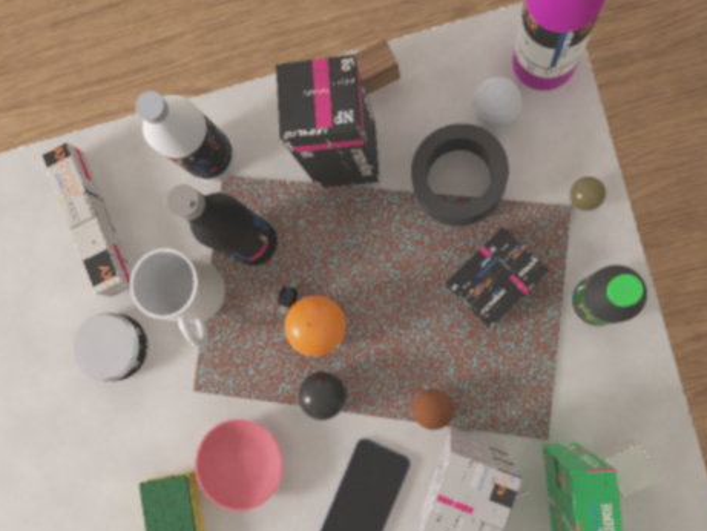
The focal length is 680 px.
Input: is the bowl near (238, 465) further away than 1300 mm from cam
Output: no
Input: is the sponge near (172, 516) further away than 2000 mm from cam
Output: no
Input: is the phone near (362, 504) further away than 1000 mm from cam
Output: no
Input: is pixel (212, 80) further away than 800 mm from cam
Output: yes
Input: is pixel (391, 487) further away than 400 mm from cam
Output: yes
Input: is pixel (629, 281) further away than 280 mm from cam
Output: yes
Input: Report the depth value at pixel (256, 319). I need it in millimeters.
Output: 842 mm
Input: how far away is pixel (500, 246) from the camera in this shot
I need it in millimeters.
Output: 783 mm
